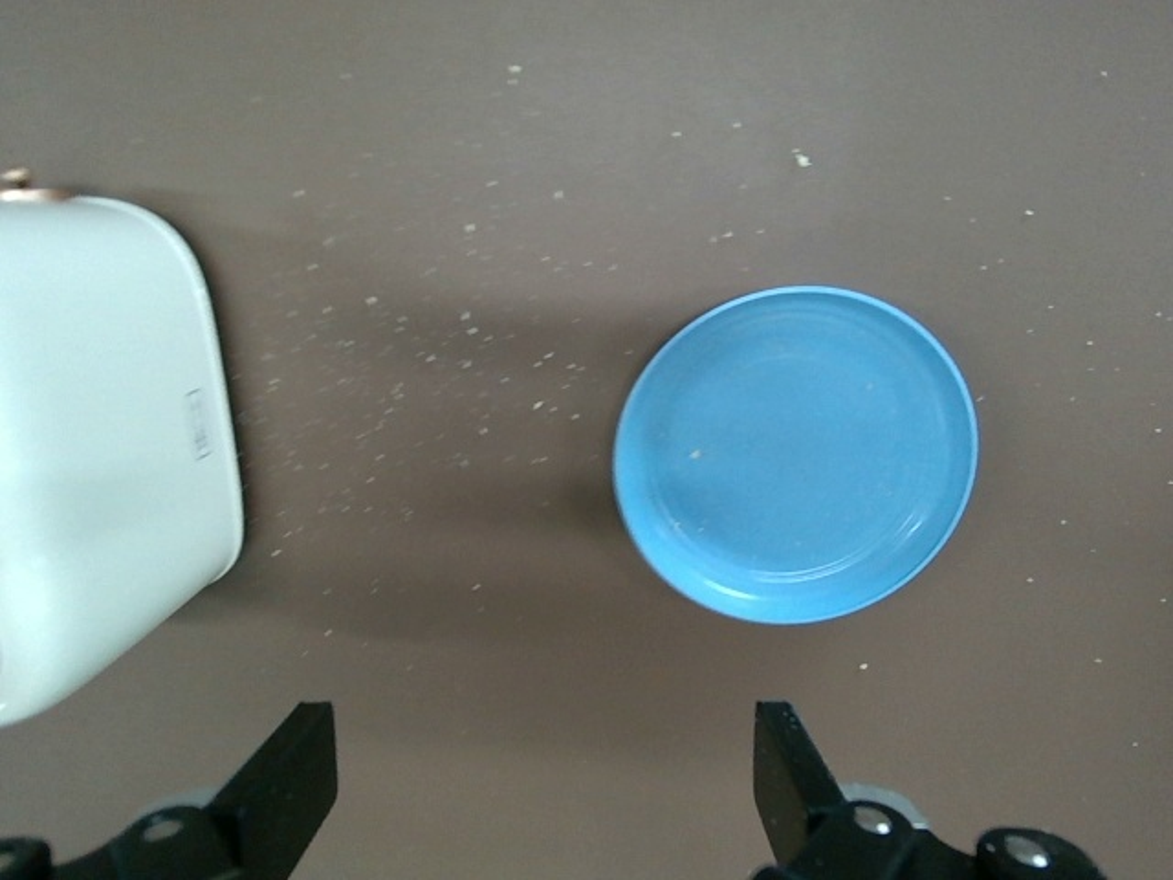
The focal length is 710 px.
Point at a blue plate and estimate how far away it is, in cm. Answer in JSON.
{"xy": [796, 444], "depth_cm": 40.8}
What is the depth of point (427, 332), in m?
0.41
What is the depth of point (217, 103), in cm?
37.4
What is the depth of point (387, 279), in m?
0.40
